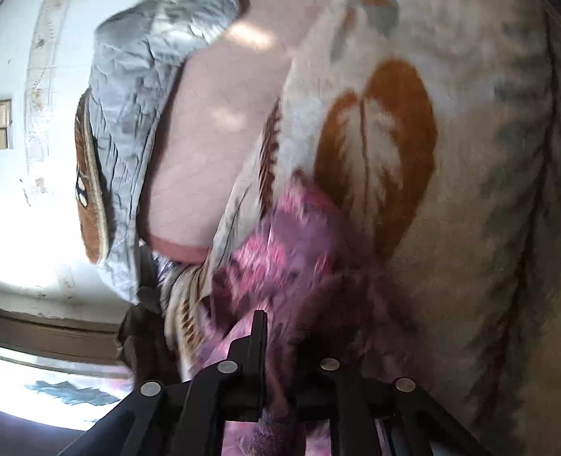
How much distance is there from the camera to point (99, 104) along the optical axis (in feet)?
0.753

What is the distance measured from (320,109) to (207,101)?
186mm

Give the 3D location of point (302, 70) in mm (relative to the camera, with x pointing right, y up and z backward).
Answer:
(26, 173, -234)

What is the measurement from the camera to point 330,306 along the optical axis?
10.8cm

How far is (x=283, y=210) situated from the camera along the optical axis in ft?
0.578

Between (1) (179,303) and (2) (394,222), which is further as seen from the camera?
(1) (179,303)

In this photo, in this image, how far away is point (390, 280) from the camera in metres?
0.122

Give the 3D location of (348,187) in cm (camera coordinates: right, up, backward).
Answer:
(4.5, 2.7, -16.0)

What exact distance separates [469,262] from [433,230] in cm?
2.5

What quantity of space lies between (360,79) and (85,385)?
1.411 metres

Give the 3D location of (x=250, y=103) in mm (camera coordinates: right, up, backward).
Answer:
(-40, 174, -316)

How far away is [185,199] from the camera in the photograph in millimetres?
410

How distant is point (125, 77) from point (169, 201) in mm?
236

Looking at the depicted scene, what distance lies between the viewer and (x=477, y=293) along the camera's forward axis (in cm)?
7.9

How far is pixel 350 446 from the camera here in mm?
41

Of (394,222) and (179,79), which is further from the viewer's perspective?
(179,79)

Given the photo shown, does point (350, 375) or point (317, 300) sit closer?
point (350, 375)

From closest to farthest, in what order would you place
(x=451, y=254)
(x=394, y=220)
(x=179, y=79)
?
(x=451, y=254) → (x=394, y=220) → (x=179, y=79)

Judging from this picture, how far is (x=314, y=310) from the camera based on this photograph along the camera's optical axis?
103mm

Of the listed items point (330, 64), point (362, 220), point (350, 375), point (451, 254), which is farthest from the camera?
point (330, 64)

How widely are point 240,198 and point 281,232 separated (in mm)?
167

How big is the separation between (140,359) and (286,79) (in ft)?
2.296

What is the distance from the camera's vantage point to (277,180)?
24.4cm
